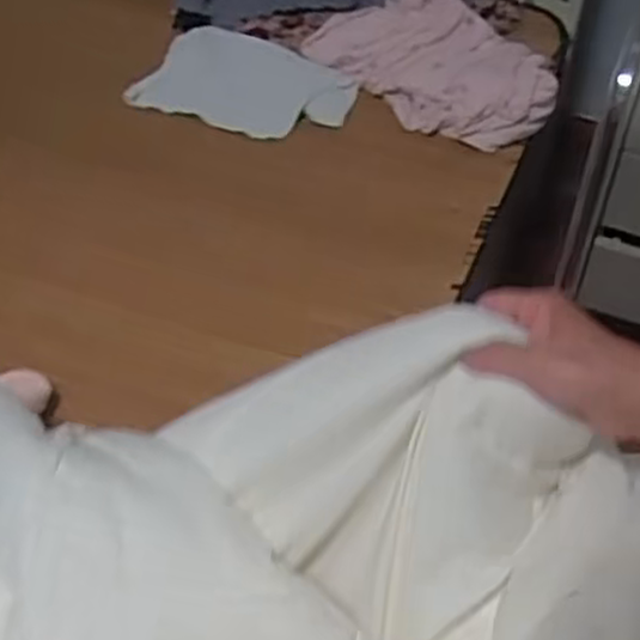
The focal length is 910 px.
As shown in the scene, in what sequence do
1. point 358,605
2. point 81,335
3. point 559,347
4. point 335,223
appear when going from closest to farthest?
point 559,347, point 358,605, point 81,335, point 335,223

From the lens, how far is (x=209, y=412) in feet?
1.925

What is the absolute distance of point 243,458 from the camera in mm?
574

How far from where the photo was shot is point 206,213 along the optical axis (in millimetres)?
956

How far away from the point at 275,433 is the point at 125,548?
0.111 m

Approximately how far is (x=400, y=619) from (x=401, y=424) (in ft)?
0.393

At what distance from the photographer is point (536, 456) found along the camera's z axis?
1.798 ft

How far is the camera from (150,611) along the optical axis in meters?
0.547

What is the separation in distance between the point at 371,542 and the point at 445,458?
0.228 feet

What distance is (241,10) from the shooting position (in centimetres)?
116.8

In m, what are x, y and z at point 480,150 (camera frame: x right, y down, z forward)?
(0.182, -0.192, 1.015)

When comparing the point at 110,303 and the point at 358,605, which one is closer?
the point at 358,605

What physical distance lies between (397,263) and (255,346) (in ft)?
0.580

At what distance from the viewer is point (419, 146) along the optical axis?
3.329 feet

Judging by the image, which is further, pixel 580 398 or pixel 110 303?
pixel 110 303

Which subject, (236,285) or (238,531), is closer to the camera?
(238,531)

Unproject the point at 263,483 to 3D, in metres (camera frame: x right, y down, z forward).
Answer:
(-0.034, 0.102, 0.572)

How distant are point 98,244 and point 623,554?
606mm

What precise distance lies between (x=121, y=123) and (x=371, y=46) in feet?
0.991

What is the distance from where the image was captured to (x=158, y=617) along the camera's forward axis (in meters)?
0.546

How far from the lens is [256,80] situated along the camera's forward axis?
43.69 inches

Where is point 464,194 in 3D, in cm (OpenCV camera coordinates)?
(15.9, -13.7, 98.0)

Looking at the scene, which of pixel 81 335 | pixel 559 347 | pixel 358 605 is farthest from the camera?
pixel 81 335
